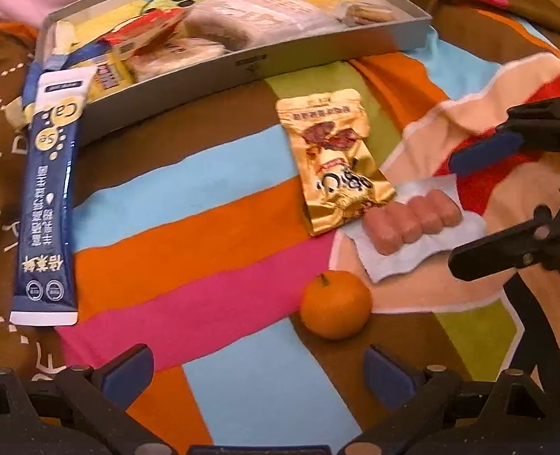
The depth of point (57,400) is 7.0 cm.
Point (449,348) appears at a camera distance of 15.8 cm.
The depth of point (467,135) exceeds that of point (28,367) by 11.2 cm.
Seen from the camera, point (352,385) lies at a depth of 15.0 cm.
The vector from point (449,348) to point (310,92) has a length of 20.1 cm.
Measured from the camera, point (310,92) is 26.0 cm away.
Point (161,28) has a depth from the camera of 24.1 cm.
